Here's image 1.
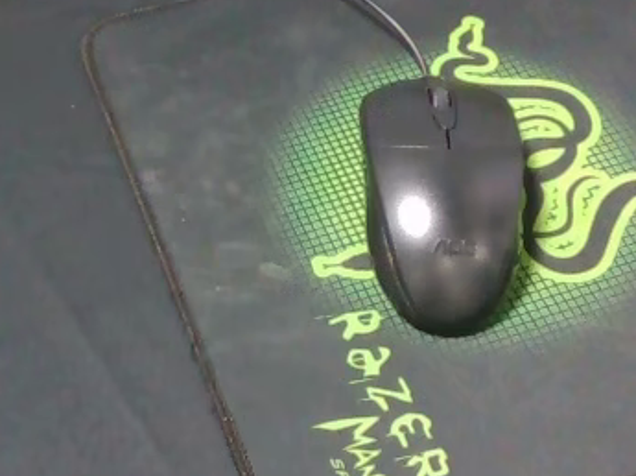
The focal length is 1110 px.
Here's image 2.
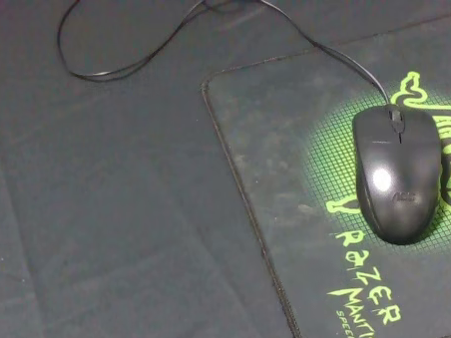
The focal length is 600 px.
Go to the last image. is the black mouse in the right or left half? right
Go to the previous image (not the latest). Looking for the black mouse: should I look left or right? right
